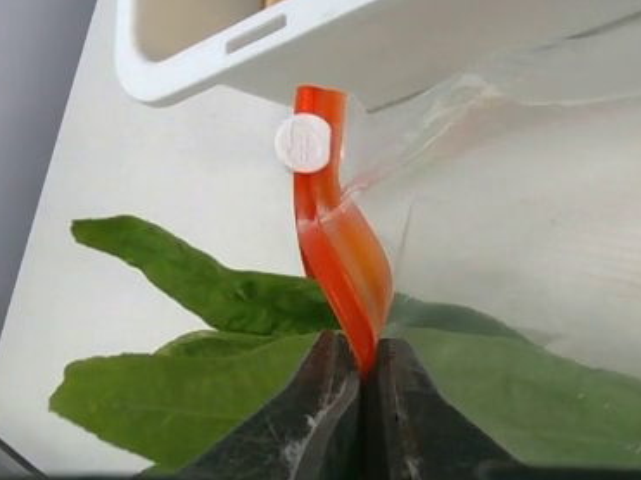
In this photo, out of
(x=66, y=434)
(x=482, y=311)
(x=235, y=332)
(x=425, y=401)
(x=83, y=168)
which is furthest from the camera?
(x=83, y=168)

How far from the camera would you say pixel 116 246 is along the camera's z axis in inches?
9.85

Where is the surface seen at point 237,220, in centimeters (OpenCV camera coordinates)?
(-5.9, -1.4, 54.4)

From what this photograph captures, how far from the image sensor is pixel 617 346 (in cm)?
34.2

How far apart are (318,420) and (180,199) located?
51.4cm

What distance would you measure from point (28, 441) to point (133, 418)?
502mm

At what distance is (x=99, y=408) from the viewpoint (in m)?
0.237

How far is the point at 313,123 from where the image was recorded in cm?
13.8

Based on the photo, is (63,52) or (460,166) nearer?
(460,166)

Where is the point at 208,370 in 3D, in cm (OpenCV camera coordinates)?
(-3.2, 3.8, 22.0)

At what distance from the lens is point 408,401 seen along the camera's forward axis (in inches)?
3.98

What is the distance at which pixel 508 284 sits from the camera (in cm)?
38.9

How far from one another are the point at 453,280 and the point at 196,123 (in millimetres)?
278

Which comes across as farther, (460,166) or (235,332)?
(460,166)

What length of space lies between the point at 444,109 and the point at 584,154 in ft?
0.303

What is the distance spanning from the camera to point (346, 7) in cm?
30.4

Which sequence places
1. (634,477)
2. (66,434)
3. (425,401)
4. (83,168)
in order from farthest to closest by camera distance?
1. (83,168)
2. (66,434)
3. (425,401)
4. (634,477)

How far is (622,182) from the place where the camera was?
362 mm

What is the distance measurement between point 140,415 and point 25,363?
52.2 cm

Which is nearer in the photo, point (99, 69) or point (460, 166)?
point (460, 166)

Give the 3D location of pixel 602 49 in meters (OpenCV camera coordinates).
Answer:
(0.147, -0.100, 0.381)

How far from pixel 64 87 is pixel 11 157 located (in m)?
0.087

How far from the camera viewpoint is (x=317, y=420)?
9.4cm
